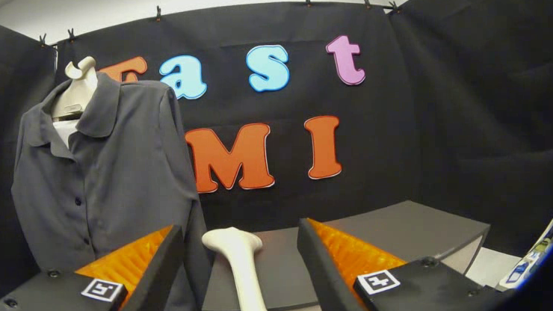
| direct distance the spot at pixel [382, 106]–the spot at pixel [400, 193] (metres) | 0.557 |
| the spot at pixel [301, 92] z distance from camera (metres) | 1.128 |
| range to the spot at pixel [347, 113] (metres) | 1.162 |
| the spot at pixel [382, 106] z distance from camera (metres) | 1.176 |
| the spot at pixel [131, 97] distance from lens (metres) | 0.381 |
